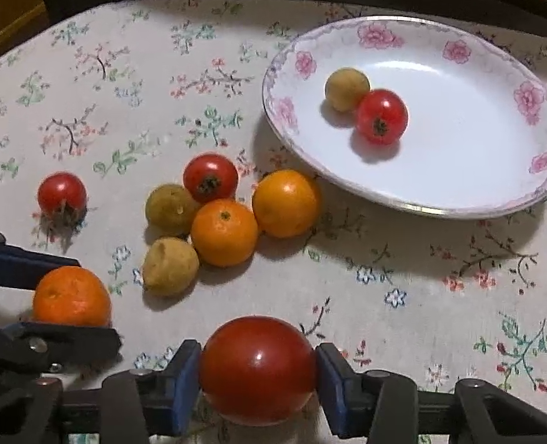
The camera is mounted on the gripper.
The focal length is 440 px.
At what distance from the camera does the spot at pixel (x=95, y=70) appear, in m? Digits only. 0.325
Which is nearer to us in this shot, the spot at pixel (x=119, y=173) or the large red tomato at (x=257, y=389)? large red tomato at (x=257, y=389)
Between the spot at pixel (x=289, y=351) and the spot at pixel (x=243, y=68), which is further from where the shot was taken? spot at pixel (x=243, y=68)
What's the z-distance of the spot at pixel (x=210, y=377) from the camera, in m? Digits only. 0.121
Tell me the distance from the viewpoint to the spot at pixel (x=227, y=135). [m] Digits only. 0.267
